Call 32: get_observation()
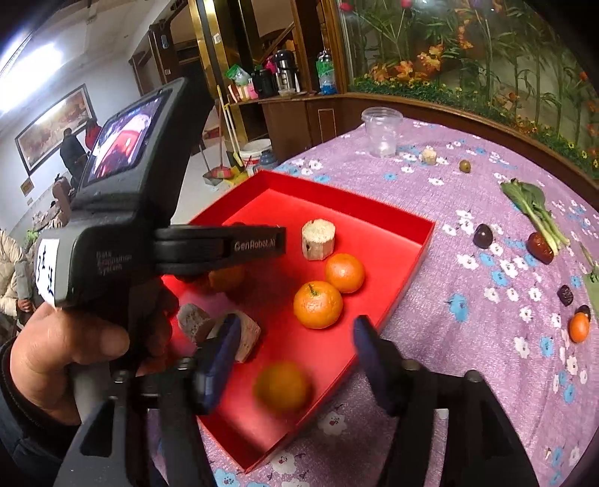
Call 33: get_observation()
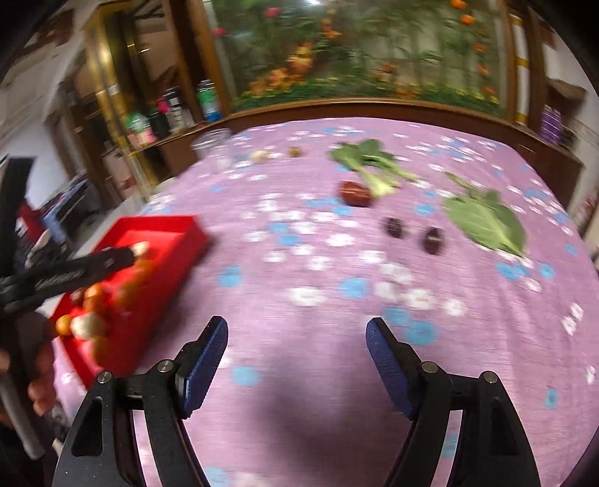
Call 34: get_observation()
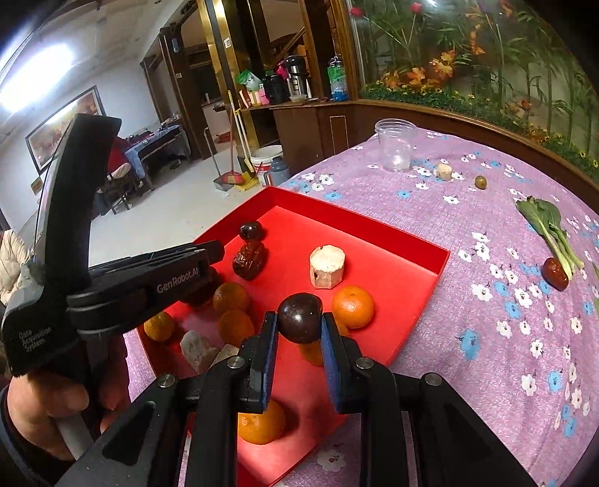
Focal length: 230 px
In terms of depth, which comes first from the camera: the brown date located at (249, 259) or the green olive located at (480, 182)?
The brown date.

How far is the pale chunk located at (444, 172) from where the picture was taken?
316 millimeters.

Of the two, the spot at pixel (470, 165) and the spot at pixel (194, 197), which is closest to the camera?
The spot at pixel (470, 165).

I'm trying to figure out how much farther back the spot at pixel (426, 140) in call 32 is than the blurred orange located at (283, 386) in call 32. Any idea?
302 millimeters.

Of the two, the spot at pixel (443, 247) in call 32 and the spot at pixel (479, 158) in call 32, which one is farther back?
The spot at pixel (479, 158) in call 32.

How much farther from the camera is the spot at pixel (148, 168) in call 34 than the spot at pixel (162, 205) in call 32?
2753 millimeters.

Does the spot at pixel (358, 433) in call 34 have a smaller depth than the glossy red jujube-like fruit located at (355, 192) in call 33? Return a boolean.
True

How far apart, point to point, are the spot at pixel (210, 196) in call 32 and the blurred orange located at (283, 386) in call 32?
2156 millimeters.

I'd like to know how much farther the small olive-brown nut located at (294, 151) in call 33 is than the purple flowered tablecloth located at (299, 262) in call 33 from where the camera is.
193 millimeters.

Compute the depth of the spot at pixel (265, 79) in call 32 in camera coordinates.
1274 millimeters.

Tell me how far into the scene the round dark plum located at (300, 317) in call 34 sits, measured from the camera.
113 millimeters.

